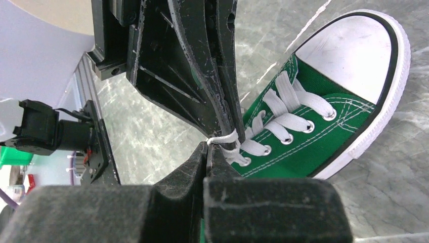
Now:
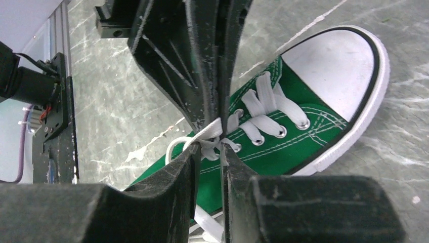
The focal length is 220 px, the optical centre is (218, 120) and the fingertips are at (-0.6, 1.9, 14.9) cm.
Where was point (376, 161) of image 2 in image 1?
[416, 133]
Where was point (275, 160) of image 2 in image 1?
[308, 155]
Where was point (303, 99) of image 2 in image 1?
[325, 90]
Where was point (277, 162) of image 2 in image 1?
[310, 156]
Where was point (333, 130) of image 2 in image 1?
[361, 115]
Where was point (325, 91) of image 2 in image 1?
[346, 79]
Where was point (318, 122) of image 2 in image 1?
[345, 110]
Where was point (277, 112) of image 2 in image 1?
[301, 108]
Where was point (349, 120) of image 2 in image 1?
[376, 102]
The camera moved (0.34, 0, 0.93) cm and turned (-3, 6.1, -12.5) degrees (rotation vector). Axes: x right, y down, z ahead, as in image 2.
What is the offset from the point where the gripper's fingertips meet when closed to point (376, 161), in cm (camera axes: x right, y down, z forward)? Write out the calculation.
Same point in image 1: (416, 133)
Lens distortion: small
With the camera's turn undone = (416, 133) rotated by (3, -6.1, 12.5) degrees = (371, 157)
Shift in x = 371 - 376 = -5 px, too small to triangulate
Estimated depth: about 15.7 cm
Right of the camera = (x - centre x) * depth / focal length = (376 - 218) * 15.7 / 220 = 11.3 cm
Down from the camera = (y - centre y) * depth / focal length = (161 - 120) * 15.7 / 220 = 2.9 cm
Offset = (right, down, depth) - fingertips = (11.3, 2.9, 15.7) - (-0.6, 1.9, 14.9) = (11.9, 1.0, 0.8) cm
Would the fingertips close on that exact spot? no
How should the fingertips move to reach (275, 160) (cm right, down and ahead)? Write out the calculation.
Same point in image 1: (308, 155)
Lens distortion: small
With the camera's turn undone = (308, 155) rotated by (3, -6.1, 12.5) degrees = (273, 158)
Shift in x = 273 - 275 = -2 px, too small to triangulate
Estimated depth: about 16.1 cm
Right of the camera = (x - centre x) * depth / focal length = (275 - 218) * 16.1 / 220 = 4.2 cm
Down from the camera = (y - centre y) * depth / focal length = (160 - 120) * 16.1 / 220 = 2.9 cm
Offset = (right, down, depth) - fingertips = (4.2, 2.9, 16.1) - (-0.6, 1.9, 14.9) = (4.8, 1.0, 1.2) cm
Would the fingertips close on that exact spot? maybe
